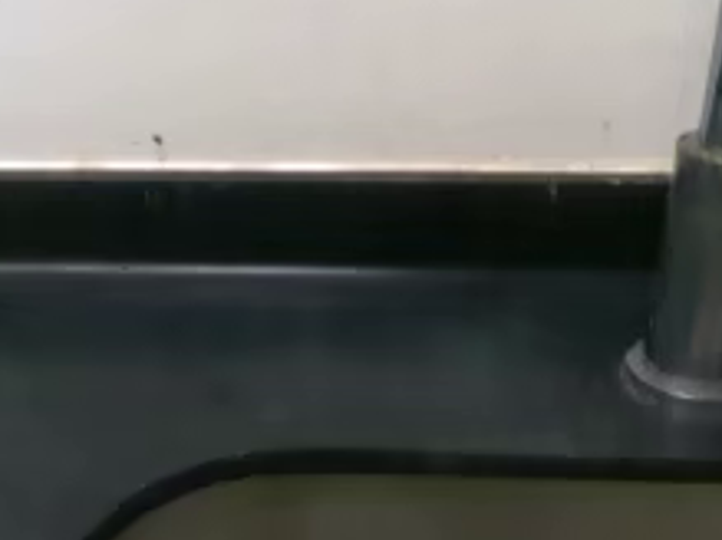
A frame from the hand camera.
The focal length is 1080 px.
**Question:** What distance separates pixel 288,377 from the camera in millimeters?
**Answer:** about 431 millimetres

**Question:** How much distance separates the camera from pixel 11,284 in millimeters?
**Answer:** about 498 millimetres

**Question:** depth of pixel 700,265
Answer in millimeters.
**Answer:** about 405 millimetres

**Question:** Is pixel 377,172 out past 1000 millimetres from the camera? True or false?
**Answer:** false

